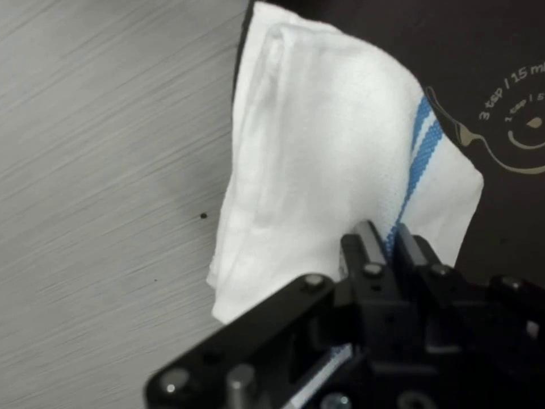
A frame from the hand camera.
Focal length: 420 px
Along the optical axis, the point at (76, 198) is offset behind the point at (487, 95) by 0.065 m.
The actual distance between the point at (511, 92) and the point at (487, 95) is close to 0.012 m.
Out of the point at (292, 357) and the point at (80, 392), the one further from the camera is the point at (80, 392).
The point at (174, 251) appears at a camera distance of 0.284 m.
The straight-line distance between the point at (174, 251) and the point at (80, 392) is 0.166 m.
